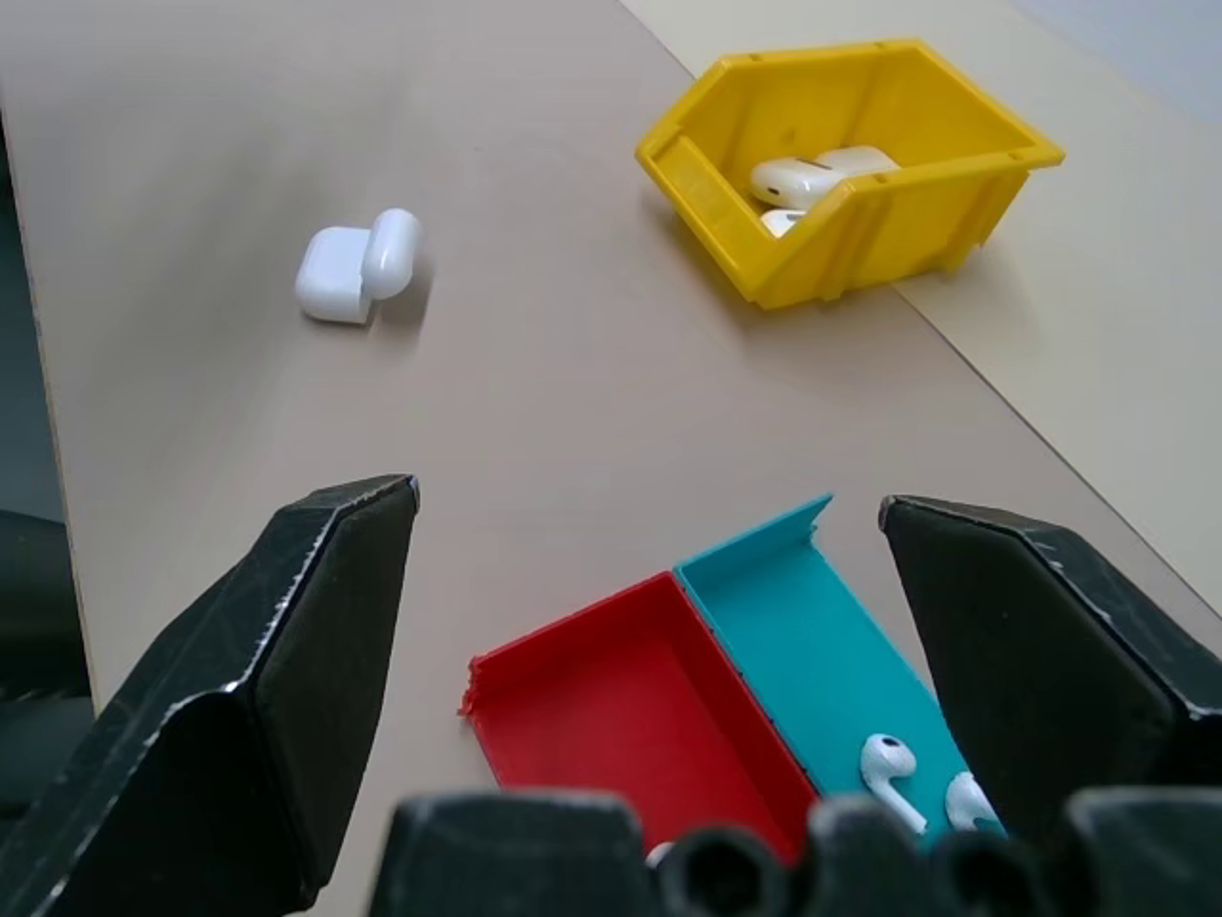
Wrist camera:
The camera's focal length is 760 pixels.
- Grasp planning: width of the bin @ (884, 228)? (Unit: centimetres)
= 16.1
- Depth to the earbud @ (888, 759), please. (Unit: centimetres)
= 22.5
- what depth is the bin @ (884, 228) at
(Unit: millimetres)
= 345
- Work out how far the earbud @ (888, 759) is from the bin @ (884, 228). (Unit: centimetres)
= 23.4
